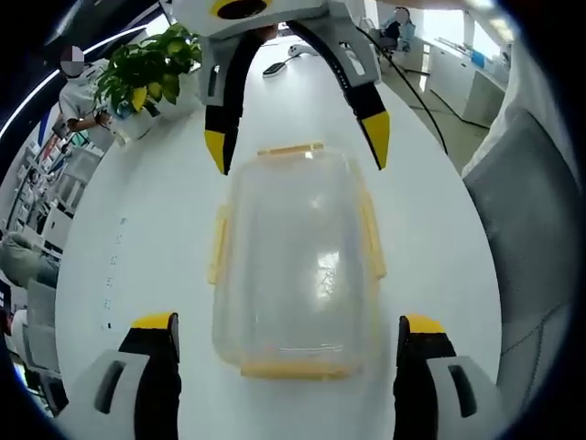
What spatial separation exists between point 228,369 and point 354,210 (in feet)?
0.721

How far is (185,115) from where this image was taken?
434mm

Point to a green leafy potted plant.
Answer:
(146, 73)

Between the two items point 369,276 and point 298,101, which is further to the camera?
point 298,101

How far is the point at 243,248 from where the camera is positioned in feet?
0.690

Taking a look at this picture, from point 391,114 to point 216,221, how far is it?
1.150 ft

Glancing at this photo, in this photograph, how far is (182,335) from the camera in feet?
0.572

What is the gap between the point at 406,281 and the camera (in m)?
0.161

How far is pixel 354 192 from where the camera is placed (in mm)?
217

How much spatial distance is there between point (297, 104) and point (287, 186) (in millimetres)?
218

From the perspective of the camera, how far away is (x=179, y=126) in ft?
1.333

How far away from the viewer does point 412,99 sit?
57.68 inches

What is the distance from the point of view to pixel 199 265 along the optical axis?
0.211 m

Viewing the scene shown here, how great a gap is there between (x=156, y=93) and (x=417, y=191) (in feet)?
1.823

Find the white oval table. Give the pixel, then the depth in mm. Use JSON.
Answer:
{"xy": [165, 238], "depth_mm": 240}

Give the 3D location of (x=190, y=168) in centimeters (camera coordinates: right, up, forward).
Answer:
(-17.4, 10.4, 29.9)

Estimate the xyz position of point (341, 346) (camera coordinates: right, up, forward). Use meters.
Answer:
(0.047, -0.108, 0.148)

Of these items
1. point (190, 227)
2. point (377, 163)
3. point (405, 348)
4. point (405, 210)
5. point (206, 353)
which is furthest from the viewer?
point (190, 227)

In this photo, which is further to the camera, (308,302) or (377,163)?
(308,302)
